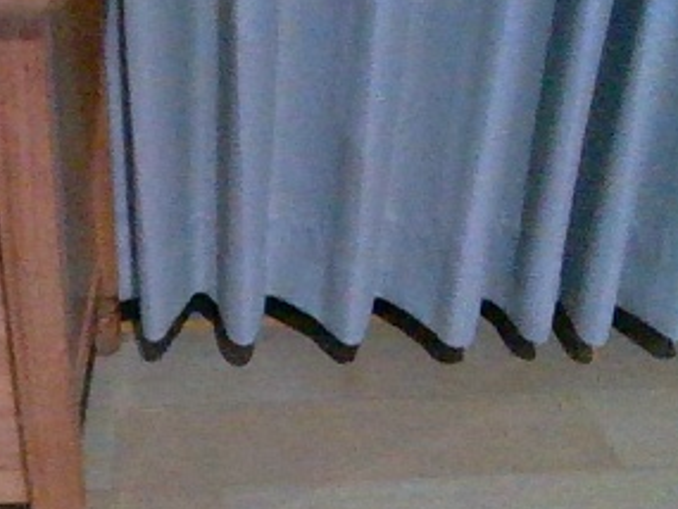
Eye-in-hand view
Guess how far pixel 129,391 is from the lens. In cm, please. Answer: I'd say 103.1 centimeters.
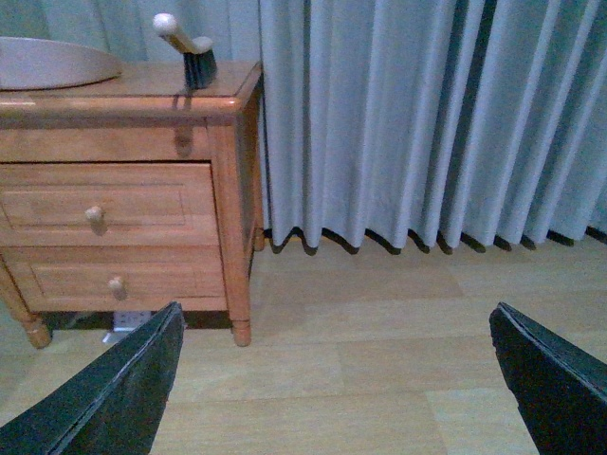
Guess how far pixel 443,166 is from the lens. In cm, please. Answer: I'd say 90.5 centimeters.
